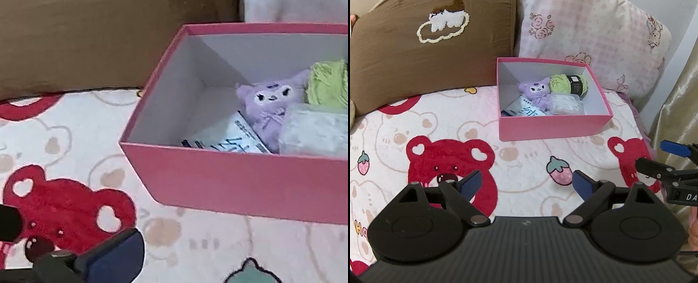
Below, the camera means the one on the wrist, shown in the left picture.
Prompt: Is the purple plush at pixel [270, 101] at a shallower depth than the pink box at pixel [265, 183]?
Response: no

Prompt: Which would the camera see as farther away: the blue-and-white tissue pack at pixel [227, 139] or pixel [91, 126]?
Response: pixel [91, 126]

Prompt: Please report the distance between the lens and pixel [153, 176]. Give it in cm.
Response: approximately 41.7cm

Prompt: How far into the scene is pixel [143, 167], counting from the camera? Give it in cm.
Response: approximately 41.1cm

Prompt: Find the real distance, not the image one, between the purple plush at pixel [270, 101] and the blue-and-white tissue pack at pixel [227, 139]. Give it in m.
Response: approximately 0.068m

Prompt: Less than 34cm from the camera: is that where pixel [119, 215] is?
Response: no

